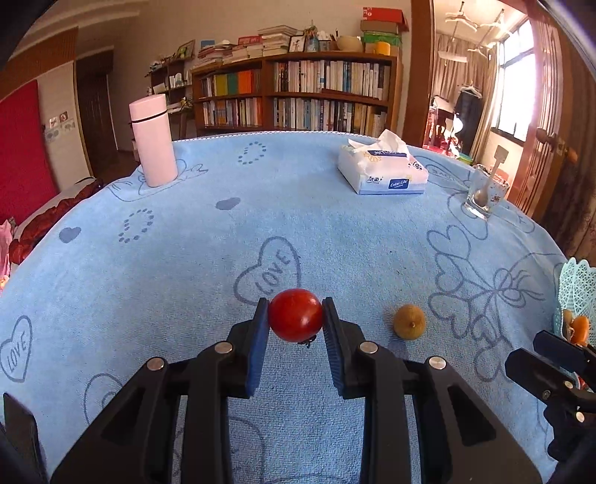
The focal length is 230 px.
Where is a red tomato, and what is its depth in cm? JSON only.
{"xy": [295, 315], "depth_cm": 10.7}
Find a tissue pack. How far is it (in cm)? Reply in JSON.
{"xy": [382, 171], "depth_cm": 28.9}
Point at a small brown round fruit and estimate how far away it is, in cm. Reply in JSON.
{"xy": [409, 321], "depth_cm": 14.5}
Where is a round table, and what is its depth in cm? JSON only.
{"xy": [335, 231], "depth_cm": 24.5}
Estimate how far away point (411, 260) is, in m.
0.217
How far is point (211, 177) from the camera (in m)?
0.346
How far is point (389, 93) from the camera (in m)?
0.888
